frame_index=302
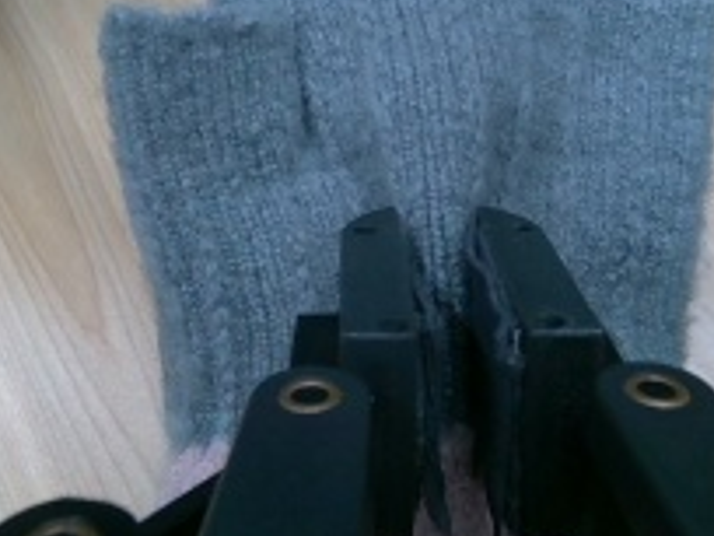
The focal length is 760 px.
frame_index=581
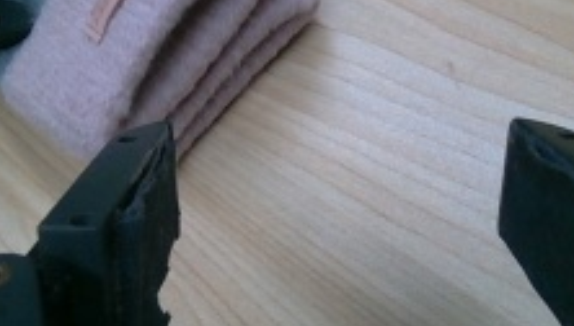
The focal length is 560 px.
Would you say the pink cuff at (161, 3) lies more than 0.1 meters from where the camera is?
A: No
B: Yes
B
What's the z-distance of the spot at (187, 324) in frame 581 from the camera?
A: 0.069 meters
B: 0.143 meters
B
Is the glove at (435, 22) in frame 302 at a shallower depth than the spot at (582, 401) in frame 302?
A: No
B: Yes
A
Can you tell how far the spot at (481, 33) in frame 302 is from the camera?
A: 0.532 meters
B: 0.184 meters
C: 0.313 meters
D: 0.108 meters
D
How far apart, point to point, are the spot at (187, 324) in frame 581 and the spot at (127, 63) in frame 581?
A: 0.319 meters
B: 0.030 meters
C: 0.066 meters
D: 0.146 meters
C
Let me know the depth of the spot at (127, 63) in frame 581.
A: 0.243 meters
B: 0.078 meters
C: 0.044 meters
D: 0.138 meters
D
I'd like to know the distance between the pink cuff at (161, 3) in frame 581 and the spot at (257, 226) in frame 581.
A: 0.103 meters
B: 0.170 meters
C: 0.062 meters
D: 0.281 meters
C
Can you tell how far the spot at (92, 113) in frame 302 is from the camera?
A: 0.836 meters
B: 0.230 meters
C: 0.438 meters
B
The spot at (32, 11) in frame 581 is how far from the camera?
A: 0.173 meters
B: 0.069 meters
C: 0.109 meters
A
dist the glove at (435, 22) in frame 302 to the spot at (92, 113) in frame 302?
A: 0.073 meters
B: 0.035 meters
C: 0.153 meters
C
